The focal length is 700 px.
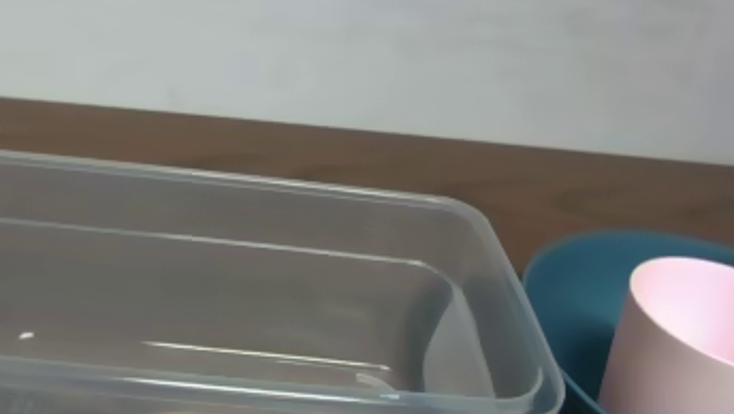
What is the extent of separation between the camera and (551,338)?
379 millimetres

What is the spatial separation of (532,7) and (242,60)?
0.240m

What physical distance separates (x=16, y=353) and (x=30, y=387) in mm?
148

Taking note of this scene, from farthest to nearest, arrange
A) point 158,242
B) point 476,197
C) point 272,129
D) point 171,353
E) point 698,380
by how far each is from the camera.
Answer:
point 272,129 → point 476,197 → point 171,353 → point 158,242 → point 698,380

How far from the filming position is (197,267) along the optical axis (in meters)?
0.315

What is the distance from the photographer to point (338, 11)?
569mm

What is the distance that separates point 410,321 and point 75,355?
0.163 metres

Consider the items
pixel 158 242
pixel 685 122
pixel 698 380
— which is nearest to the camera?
pixel 698 380

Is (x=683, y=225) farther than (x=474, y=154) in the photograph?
No

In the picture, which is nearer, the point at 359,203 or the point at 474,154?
the point at 359,203

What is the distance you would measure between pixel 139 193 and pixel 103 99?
12.71 inches

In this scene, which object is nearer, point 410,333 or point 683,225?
point 410,333

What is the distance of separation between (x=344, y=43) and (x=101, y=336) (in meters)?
0.342

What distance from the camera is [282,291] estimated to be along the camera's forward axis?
0.327m

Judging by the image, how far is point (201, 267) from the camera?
1.036 ft

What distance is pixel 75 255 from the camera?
0.304 meters

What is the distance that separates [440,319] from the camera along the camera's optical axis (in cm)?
32.2

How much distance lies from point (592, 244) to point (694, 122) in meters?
0.314

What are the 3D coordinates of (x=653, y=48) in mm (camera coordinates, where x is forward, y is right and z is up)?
(626, 236, 133)

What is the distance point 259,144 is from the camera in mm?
565

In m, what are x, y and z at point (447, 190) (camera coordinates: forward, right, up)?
(0.548, 0.058, 0.012)

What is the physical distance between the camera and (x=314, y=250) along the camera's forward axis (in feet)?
1.044

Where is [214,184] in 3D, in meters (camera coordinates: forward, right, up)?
(0.297, -0.067, 0.010)
